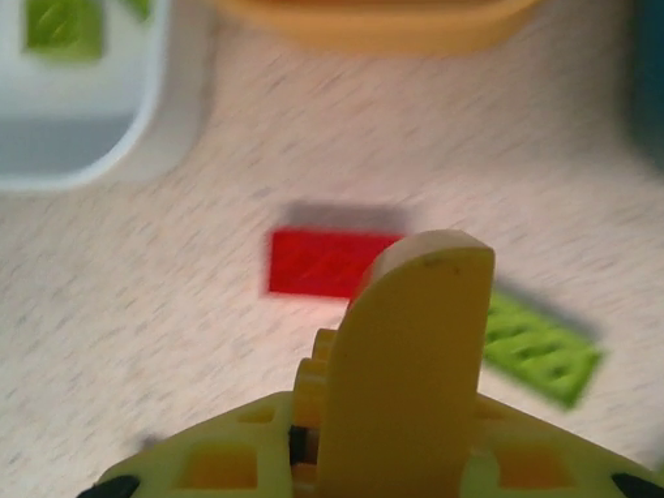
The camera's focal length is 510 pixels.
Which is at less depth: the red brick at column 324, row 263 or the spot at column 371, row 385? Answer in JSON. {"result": "spot at column 371, row 385"}
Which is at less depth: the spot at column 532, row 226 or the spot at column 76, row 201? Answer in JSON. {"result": "spot at column 532, row 226"}
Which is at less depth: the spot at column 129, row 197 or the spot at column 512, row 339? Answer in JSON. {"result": "spot at column 512, row 339"}
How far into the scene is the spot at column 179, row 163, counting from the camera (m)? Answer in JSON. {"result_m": 0.275}
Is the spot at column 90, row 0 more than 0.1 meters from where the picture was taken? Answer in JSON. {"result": true}
